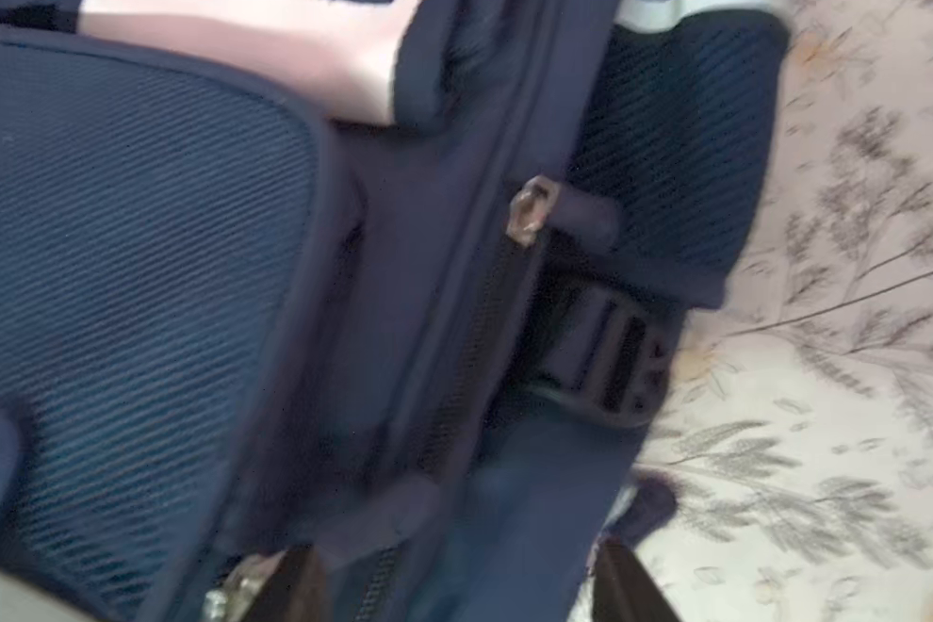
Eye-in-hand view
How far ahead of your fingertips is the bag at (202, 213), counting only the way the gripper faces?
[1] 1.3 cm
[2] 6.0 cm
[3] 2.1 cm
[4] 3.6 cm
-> 2
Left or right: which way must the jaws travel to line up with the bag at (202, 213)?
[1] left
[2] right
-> 1
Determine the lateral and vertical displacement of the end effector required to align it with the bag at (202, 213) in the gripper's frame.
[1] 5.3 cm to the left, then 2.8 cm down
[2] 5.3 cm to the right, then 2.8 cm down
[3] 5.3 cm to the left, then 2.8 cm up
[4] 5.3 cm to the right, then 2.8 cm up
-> 3
